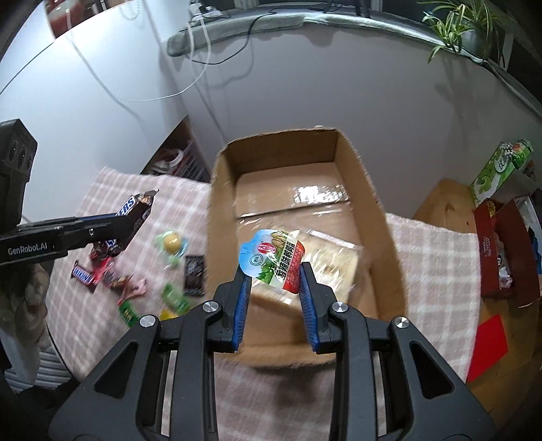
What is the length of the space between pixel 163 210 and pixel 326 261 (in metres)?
0.254

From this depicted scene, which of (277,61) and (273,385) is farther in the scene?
(277,61)

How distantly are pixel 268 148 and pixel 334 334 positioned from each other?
10.10 inches

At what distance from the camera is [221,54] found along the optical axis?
0.449 m

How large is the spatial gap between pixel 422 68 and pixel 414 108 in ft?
0.407

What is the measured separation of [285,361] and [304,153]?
0.853 ft

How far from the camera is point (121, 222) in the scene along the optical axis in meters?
0.139

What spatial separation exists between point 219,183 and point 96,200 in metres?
0.343

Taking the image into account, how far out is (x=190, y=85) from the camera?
0.562m

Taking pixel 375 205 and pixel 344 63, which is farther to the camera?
pixel 344 63

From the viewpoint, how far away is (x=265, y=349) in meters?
0.180

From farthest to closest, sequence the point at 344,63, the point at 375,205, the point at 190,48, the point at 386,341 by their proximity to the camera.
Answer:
the point at 190,48 > the point at 344,63 > the point at 375,205 > the point at 386,341

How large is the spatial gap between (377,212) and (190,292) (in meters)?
0.233

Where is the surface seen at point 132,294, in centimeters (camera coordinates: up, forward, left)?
(-11.3, 23.3, 19.8)

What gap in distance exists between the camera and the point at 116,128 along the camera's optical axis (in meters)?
0.421

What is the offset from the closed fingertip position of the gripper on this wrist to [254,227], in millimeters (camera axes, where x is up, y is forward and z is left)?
(21, 133, 24)

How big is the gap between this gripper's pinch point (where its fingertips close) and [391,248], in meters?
0.118

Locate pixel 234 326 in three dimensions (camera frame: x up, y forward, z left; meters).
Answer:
(-0.044, 0.073, 0.015)

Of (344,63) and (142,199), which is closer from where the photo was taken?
(142,199)

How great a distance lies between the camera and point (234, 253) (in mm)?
242

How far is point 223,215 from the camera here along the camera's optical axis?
241mm

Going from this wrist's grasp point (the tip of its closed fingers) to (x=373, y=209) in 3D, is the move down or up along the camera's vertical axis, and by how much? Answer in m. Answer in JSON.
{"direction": "up", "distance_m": 0.042}

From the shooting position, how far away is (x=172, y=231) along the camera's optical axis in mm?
280

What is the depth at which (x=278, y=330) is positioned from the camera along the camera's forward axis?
19.5 cm

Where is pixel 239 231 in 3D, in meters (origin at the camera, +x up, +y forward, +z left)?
(-0.022, 0.262, 0.041)

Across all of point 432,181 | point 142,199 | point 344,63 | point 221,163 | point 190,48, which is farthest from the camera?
point 432,181

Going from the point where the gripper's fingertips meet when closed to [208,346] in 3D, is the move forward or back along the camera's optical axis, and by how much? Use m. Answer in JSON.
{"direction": "back", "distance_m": 0.069}
